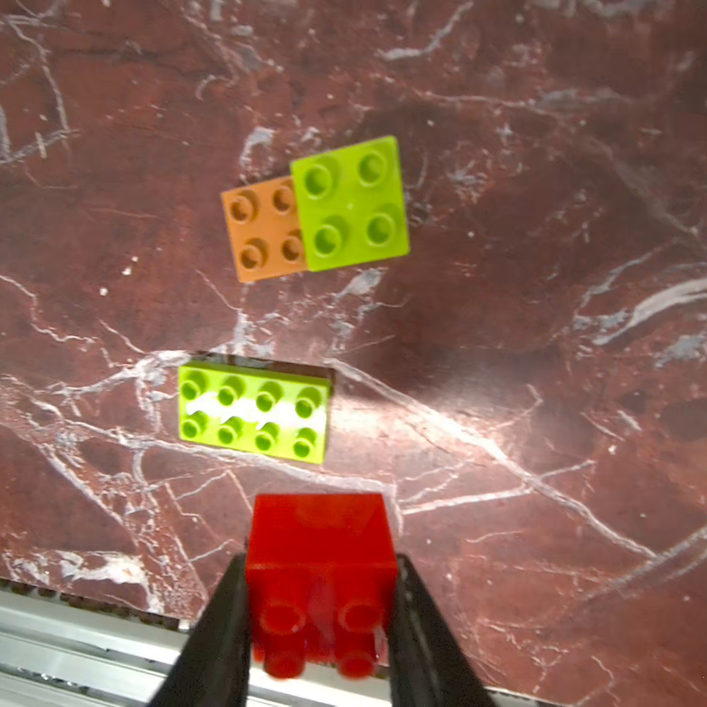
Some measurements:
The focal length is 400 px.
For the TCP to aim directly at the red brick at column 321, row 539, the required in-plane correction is 0.0 inches right and 0.6 inches up.
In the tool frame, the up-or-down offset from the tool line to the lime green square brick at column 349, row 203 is 2.8 inches up.
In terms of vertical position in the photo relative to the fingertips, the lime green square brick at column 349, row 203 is further up.
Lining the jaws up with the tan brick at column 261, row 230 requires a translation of 0.9 inches left and 2.3 inches up.
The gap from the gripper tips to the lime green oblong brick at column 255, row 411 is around 3.0 inches.
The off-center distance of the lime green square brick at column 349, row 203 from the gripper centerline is 0.3 inches right.
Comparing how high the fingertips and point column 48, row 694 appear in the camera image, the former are higher.
